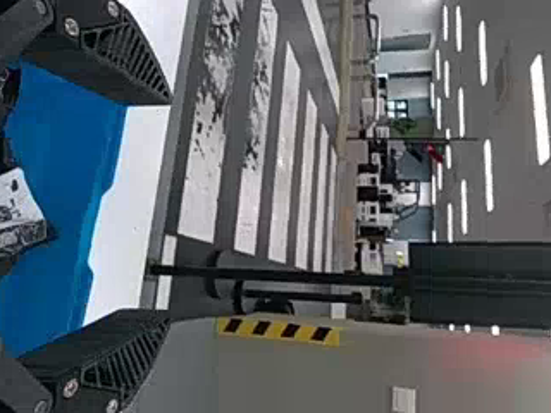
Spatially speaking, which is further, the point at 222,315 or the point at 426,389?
the point at 222,315

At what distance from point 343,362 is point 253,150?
1.703m

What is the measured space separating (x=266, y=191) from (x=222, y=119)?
3.196 feet

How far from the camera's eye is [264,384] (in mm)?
2245

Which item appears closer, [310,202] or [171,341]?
[171,341]

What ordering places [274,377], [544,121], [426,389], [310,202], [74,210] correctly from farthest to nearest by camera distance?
1. [310,202]
2. [544,121]
3. [274,377]
4. [426,389]
5. [74,210]

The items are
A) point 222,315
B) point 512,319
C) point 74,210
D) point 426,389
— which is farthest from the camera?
point 222,315

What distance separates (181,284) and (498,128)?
585.5cm

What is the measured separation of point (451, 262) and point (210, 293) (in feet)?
4.874

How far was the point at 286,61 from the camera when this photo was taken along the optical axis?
3.808 meters

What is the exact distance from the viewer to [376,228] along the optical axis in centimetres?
1016.8

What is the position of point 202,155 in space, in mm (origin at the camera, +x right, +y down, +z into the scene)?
(-425, -299, 2247)

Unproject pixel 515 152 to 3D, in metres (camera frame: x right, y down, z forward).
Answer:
(3.349, -0.757, 4.920)

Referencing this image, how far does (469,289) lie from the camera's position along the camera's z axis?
1.379 metres

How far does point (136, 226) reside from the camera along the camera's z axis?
55.9cm

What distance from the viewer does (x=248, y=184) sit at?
2947 millimetres

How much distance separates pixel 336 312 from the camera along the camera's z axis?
7.222 meters

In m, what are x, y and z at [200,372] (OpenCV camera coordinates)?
(-0.435, 0.979, 2.240)

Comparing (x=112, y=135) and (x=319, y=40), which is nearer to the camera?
(x=112, y=135)

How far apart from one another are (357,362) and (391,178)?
8.782 metres

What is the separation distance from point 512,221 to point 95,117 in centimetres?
573.2

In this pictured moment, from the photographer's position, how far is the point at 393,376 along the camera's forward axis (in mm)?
2037

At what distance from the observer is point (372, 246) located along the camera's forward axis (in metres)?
9.670
